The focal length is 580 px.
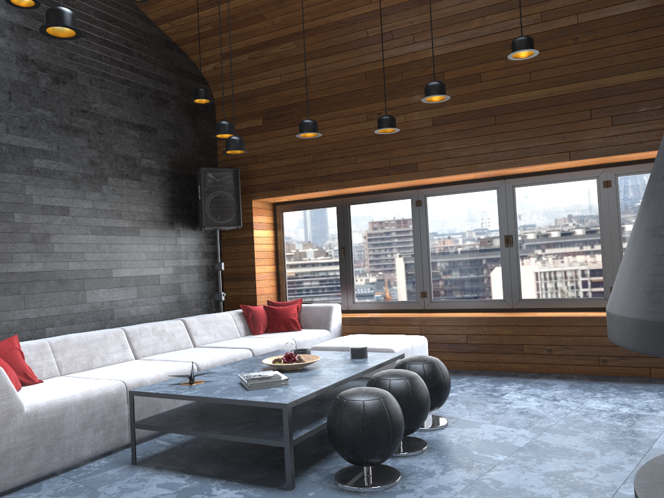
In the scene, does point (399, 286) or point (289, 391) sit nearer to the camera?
point (289, 391)

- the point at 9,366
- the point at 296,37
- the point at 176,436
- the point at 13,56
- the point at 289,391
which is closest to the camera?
the point at 289,391

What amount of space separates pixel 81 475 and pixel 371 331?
3537mm

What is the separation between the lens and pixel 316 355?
4.41 meters

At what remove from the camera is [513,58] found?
411 cm

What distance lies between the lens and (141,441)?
384 centimetres

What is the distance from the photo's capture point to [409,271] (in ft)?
21.4

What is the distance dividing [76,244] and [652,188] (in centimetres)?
501

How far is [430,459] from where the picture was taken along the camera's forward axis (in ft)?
10.5

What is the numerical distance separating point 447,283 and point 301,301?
1.63 m

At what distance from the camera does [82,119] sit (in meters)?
5.52

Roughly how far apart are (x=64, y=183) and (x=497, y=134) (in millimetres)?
4116

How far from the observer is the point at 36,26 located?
5.15m

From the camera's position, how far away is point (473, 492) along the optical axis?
2725 mm

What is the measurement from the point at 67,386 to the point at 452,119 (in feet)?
13.8

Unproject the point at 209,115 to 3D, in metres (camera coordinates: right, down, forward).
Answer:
(-1.53, -1.65, 7.16)

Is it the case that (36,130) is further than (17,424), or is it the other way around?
(36,130)

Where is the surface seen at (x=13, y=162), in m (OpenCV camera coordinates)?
(-2.70, -0.73, 4.88)

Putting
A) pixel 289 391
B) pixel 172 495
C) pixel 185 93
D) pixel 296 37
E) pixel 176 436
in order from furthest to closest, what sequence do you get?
pixel 185 93
pixel 296 37
pixel 176 436
pixel 289 391
pixel 172 495

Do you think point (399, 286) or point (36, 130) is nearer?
point (36, 130)

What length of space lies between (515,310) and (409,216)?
1541 millimetres

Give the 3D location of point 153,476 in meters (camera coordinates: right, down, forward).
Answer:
(-0.98, 1.26, 3.16)

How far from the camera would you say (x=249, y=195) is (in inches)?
276
